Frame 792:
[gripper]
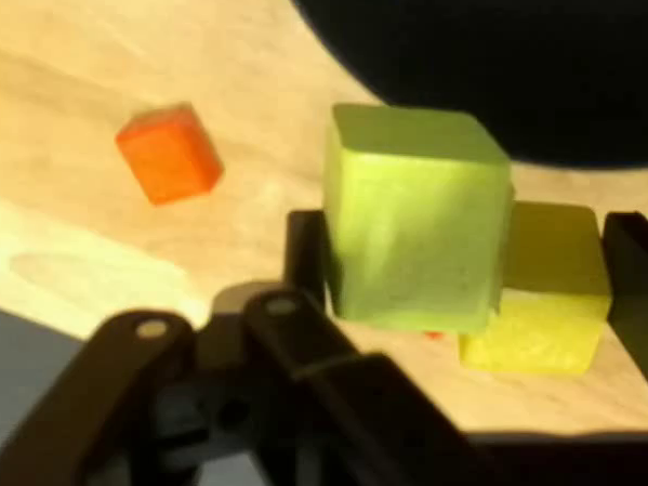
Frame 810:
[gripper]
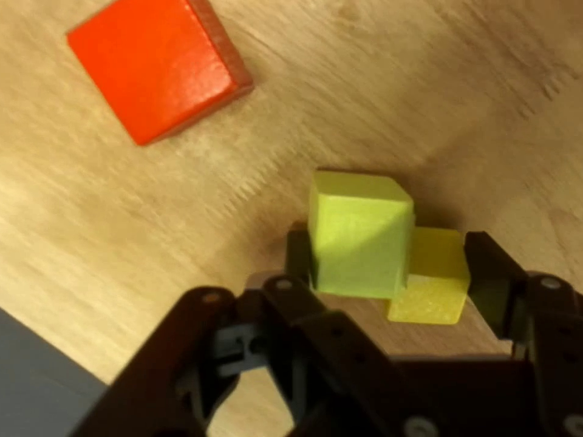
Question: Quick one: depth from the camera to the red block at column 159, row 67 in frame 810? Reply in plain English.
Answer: Roughly 128 mm from the viewpoint.

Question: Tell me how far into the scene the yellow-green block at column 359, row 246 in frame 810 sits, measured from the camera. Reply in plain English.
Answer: Around 138 mm.

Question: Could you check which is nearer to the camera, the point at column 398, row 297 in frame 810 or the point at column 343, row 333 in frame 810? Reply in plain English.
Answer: The point at column 343, row 333 in frame 810 sits closer.

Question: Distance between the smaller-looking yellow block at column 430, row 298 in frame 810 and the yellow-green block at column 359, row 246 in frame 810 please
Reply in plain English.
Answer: I get 34 mm.

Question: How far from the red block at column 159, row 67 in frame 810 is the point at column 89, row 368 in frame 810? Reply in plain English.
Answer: It's about 141 mm.

